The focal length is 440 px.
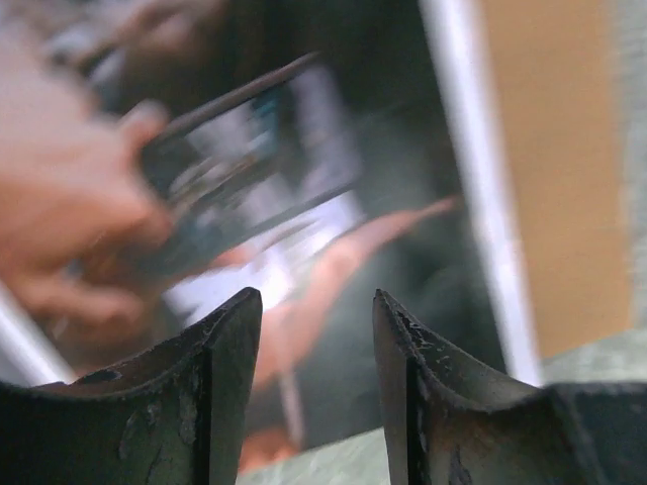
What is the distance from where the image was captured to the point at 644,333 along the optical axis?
30.1 centimetres

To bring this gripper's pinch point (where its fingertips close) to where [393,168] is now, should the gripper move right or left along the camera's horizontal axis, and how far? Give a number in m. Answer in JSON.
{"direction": "right", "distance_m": 0.040}

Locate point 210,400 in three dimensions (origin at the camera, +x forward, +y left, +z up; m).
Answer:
(0.105, 0.027, -0.038)

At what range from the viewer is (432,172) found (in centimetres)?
23.6

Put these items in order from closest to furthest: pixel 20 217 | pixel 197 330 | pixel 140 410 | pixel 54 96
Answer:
pixel 140 410 < pixel 197 330 < pixel 54 96 < pixel 20 217

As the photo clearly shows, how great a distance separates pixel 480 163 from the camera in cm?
23.5

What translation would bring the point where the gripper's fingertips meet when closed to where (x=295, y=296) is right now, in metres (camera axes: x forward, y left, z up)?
(0.111, 0.014, -0.014)

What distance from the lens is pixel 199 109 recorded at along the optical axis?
213mm

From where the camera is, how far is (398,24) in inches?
8.02

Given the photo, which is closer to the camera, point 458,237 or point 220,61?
point 220,61

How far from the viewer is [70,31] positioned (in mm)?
194

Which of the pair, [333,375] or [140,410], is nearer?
[140,410]

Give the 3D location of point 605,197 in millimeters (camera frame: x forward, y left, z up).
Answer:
(251, -166, 26)

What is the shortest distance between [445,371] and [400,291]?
0.18m

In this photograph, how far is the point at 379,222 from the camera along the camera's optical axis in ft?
0.81

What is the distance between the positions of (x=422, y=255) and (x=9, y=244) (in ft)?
0.74

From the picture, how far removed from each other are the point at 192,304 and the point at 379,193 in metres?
0.13

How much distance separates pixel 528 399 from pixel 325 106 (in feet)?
0.64

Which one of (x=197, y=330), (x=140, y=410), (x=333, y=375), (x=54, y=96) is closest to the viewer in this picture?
(x=140, y=410)

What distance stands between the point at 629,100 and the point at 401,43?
13.2cm

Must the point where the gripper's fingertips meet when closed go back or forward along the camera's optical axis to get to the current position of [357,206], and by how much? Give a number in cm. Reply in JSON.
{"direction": "forward", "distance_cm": 9.1}

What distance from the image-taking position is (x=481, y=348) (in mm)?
288

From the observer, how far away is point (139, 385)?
71 millimetres

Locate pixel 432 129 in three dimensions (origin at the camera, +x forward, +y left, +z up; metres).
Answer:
(0.226, -0.057, 0.059)

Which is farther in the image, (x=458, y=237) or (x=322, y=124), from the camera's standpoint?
(x=458, y=237)

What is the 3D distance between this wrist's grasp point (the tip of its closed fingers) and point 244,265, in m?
0.11

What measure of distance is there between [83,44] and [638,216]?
31.6 centimetres
